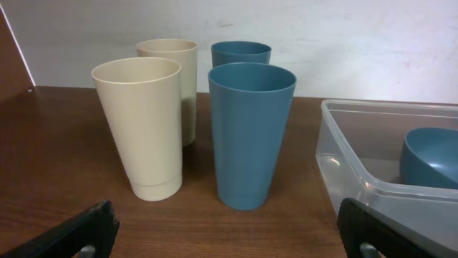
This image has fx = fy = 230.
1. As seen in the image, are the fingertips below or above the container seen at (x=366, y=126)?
below
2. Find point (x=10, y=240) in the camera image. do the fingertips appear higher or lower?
higher
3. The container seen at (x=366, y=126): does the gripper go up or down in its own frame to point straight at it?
down
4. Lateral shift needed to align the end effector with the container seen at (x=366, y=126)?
right 0.22 meters
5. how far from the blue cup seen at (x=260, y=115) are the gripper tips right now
about 0.13 meters
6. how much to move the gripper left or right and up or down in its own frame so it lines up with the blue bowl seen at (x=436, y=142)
right 0.32 meters; down 0.10 meters
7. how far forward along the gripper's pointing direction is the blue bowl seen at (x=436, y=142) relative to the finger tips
about 0.24 meters
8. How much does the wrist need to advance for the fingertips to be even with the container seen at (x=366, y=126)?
about 0.26 meters
